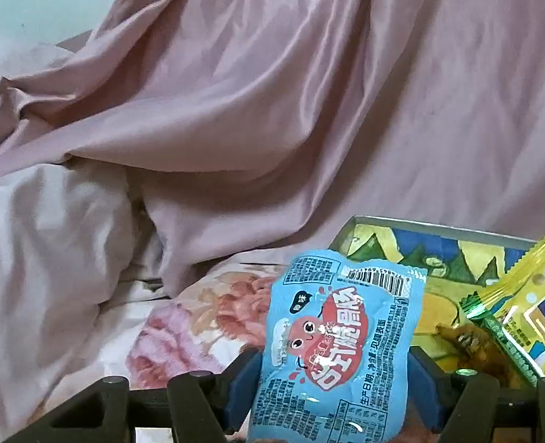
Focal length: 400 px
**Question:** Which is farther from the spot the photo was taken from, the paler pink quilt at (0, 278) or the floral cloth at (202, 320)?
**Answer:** floral cloth

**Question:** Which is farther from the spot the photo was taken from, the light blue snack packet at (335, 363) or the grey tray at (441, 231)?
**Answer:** grey tray

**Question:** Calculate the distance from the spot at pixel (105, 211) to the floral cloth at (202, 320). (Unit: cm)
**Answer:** 14.2

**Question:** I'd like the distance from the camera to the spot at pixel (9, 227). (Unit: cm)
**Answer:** 26.7

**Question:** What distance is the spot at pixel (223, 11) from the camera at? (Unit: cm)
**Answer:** 44.5

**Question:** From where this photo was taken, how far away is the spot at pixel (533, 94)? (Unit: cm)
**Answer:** 40.5

